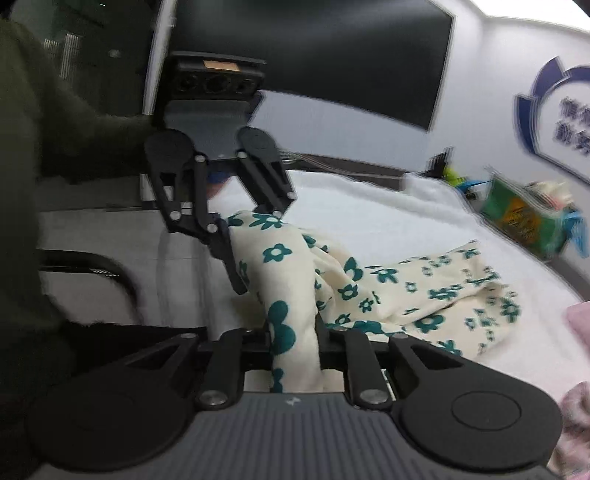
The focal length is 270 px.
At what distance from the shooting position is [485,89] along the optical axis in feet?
6.777

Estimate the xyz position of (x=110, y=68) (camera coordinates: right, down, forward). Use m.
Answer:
(-1.331, -1.315, 1.327)

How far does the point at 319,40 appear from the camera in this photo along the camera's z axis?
166.7 centimetres

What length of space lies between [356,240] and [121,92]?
6.757 feet

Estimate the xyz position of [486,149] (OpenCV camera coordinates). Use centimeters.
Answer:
(201.4, -106.0, 222.5)

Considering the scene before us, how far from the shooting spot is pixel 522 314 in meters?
0.299

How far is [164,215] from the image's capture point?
17.8 centimetres

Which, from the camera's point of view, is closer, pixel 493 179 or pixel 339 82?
pixel 493 179

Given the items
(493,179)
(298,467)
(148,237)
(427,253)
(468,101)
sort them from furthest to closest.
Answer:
(468,101), (148,237), (493,179), (427,253), (298,467)

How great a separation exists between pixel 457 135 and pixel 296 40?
79.30 inches

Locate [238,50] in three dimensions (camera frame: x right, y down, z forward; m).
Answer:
(-0.402, -1.422, 1.556)

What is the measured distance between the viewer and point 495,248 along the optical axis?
0.496m

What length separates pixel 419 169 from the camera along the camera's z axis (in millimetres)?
2625

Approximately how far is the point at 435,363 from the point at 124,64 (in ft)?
7.388

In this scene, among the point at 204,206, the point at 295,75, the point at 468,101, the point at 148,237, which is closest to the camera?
the point at 204,206

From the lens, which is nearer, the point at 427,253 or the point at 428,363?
the point at 428,363

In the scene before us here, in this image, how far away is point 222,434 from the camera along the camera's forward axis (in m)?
0.045

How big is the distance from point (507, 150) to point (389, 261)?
2816 mm

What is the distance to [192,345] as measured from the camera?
83 millimetres

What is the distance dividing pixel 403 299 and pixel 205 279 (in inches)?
7.96

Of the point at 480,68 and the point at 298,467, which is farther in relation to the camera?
the point at 480,68

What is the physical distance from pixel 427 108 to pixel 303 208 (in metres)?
2.603

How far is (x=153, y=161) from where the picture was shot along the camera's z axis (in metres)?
0.186
